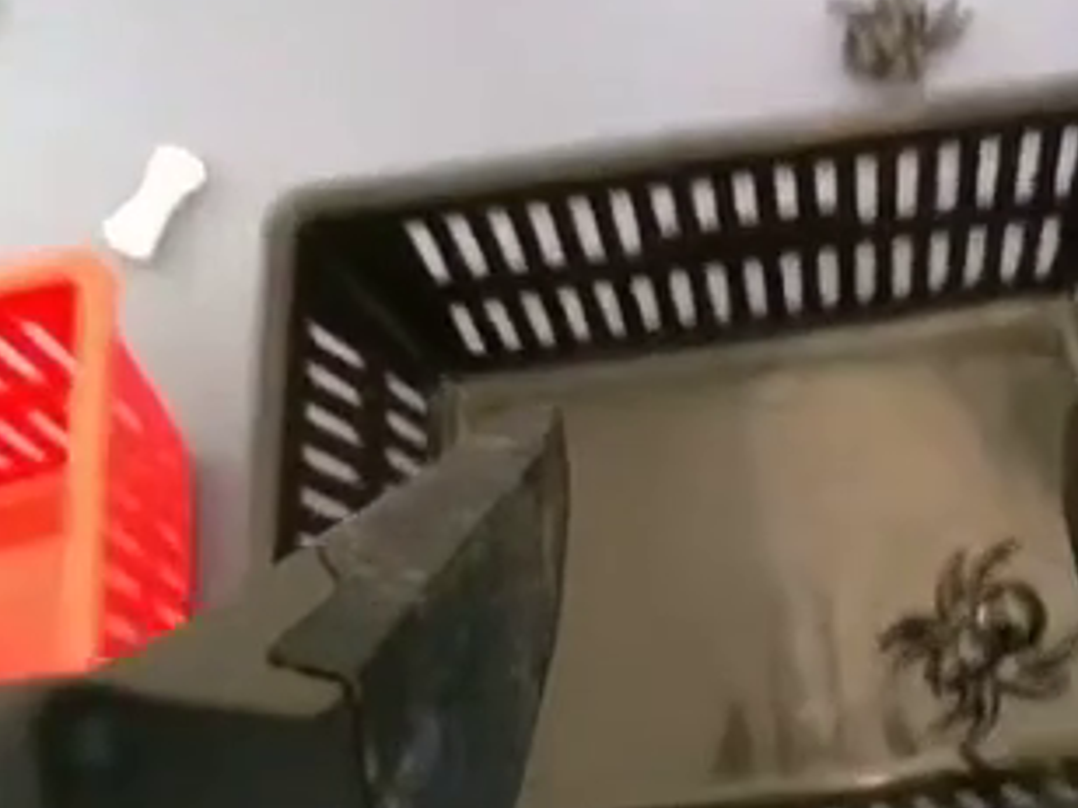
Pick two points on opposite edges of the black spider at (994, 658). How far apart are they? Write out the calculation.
True span ≈ 2.3 cm
Edges: (931, 598), (1034, 697)
Span in pixels = √((1034 - 931)² + (697 - 598)²) = 143 px
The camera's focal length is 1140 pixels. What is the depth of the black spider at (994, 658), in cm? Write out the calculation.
Depth = focal length × true span / span in pixels = 1140 × 2.3 / 143 = 18.3 cm
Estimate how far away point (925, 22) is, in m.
0.25
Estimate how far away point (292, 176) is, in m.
0.25
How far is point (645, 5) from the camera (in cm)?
26.4
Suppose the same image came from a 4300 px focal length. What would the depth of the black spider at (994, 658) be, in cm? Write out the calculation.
Depth = focal length × true span / span in pixels = 4300 × 2.3 / 143 = 69.2 cm
